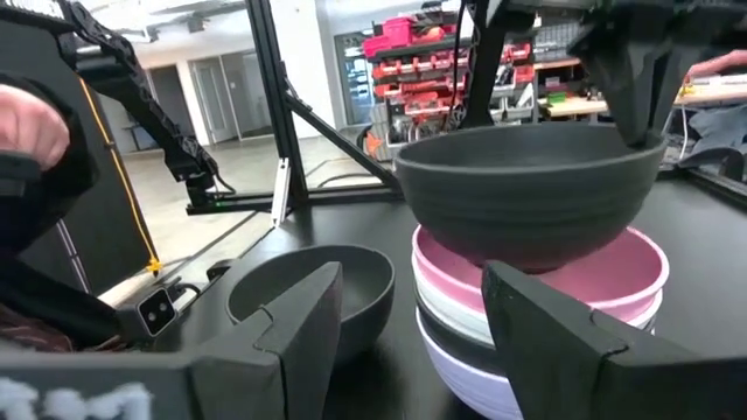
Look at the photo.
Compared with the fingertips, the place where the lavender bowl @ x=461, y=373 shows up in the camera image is lower.
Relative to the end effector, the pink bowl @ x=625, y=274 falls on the right.
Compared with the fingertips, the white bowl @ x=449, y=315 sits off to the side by 3.1 centimetres to the right.
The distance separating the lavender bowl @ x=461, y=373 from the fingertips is 13.9 centimetres.
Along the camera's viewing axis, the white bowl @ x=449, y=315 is 21.1 centimetres out.
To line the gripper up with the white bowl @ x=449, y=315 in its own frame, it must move 7.2 centimetres down.
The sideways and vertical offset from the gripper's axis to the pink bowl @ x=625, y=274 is 14.7 centimetres to the right and 6.5 centimetres down.
